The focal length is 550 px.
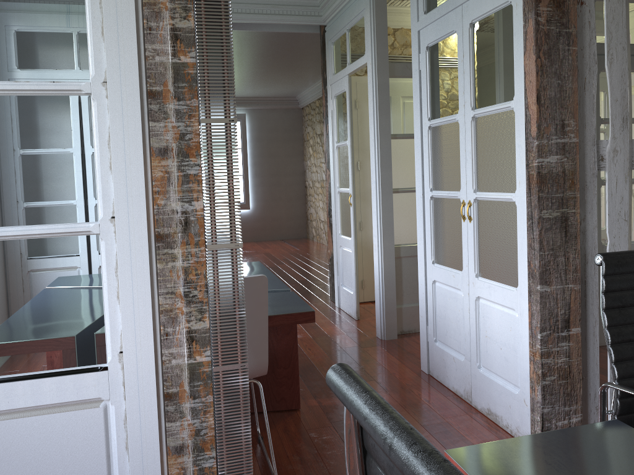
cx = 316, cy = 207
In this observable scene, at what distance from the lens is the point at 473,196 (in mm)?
2893

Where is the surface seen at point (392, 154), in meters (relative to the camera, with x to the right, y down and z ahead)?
(0.60, -0.42, 4.36)

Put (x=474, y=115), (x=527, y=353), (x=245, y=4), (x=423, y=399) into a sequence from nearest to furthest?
1. (x=527, y=353)
2. (x=474, y=115)
3. (x=423, y=399)
4. (x=245, y=4)

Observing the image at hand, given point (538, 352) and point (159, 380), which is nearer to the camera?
point (159, 380)

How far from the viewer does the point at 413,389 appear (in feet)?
10.8

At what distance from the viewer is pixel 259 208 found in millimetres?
11570

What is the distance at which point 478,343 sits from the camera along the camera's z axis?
2.94 meters

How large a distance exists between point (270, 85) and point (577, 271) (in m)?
8.47

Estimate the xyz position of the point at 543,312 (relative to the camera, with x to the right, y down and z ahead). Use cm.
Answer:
(82, 38, 199)

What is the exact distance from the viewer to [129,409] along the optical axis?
173 cm

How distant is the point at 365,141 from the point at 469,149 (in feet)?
8.65

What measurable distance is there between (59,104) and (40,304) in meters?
0.61

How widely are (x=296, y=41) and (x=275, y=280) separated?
13.9 ft

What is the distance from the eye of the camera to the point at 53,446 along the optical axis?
1698 mm

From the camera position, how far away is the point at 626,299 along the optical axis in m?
1.70

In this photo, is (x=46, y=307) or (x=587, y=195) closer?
(x=46, y=307)

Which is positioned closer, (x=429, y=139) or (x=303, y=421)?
(x=303, y=421)

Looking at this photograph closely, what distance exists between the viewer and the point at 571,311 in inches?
79.5

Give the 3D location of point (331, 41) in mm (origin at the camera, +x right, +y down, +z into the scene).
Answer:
(138, -1576, 5206)

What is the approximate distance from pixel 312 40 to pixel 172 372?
5715 mm

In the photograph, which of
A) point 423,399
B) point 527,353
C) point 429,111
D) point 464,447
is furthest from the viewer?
point 429,111

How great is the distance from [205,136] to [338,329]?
3.22 meters

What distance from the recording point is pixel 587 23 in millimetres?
2032
